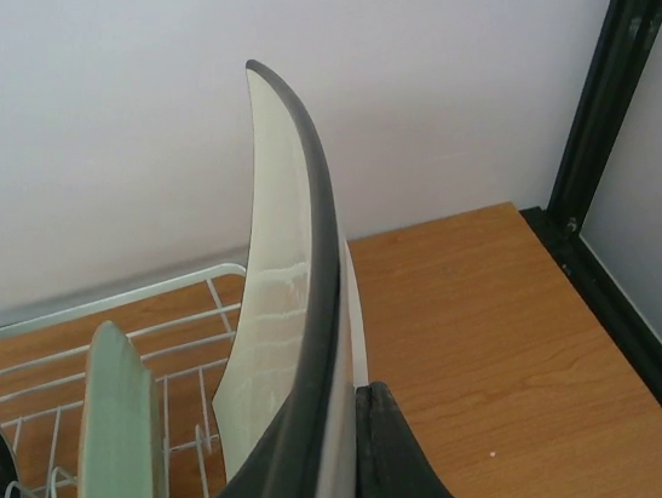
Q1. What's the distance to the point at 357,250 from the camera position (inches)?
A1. ~19.4 in

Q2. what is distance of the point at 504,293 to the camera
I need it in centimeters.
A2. ~43.6 cm

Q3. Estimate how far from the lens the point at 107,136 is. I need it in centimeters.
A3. ~36.5 cm

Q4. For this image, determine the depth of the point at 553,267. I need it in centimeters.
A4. ~44.9 cm

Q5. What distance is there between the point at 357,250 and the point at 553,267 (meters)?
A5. ~0.190 m

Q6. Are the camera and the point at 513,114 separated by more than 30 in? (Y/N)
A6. N

